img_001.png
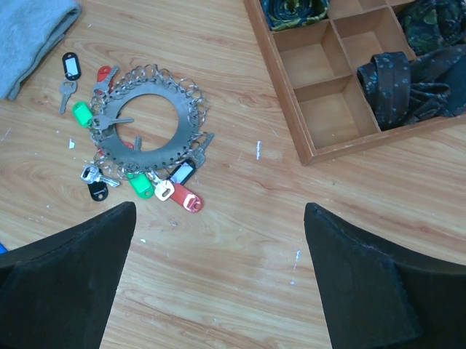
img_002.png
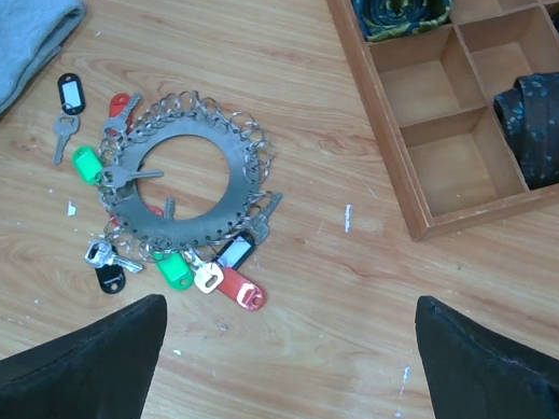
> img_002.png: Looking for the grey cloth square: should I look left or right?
Left
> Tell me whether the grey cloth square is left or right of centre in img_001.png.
Left
